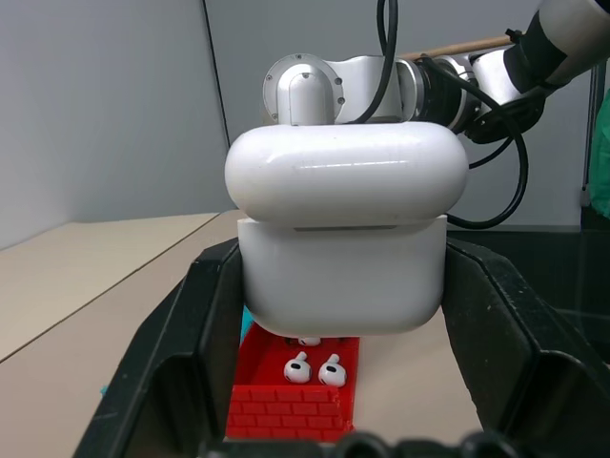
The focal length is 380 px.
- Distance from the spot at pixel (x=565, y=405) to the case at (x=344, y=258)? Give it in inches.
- 1.9 in
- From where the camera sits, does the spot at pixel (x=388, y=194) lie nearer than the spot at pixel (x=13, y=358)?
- yes
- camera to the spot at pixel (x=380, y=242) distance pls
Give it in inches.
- 3.4 in
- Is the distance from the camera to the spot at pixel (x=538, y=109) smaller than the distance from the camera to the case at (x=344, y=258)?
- no
